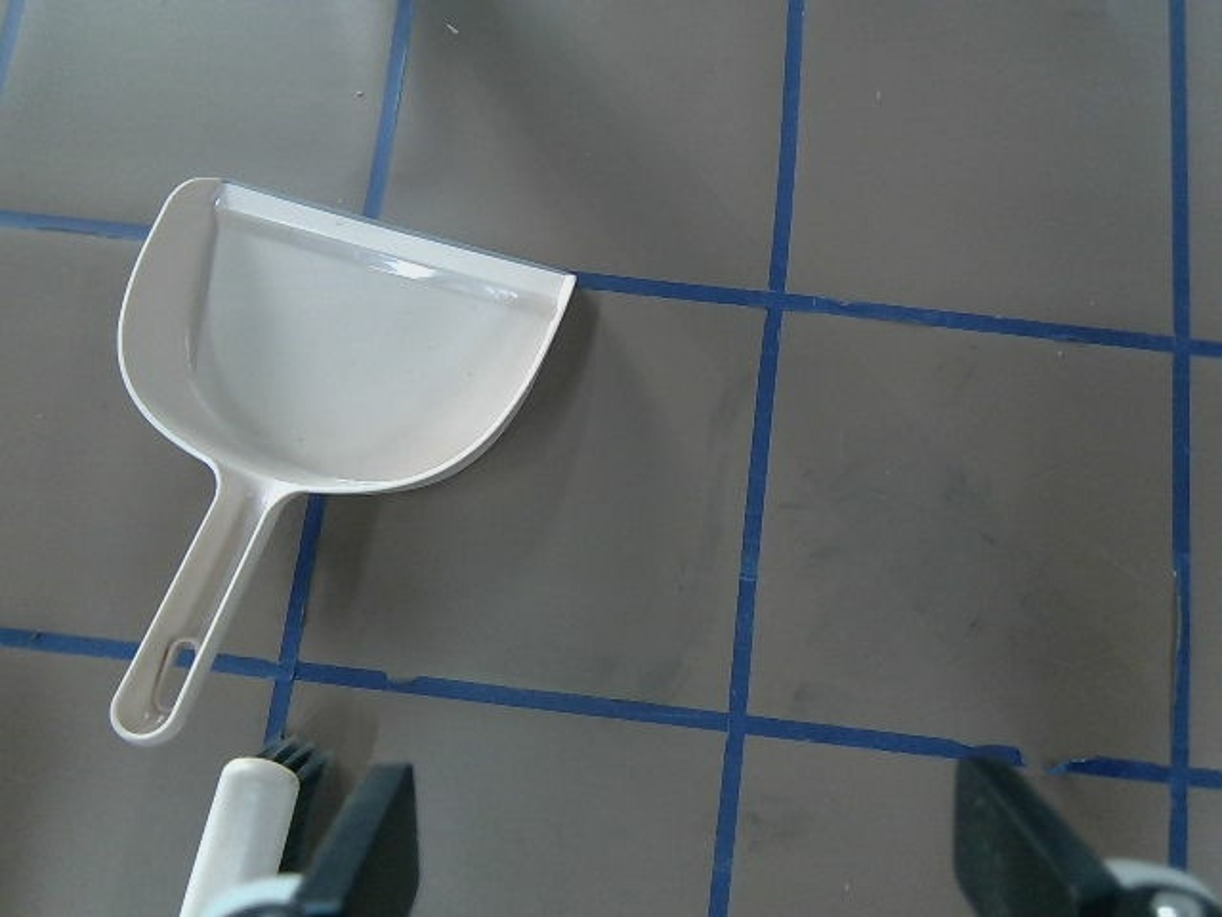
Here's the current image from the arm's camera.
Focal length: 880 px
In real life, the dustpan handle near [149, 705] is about 13.3 cm long.
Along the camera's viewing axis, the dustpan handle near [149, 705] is 40.7 cm out.
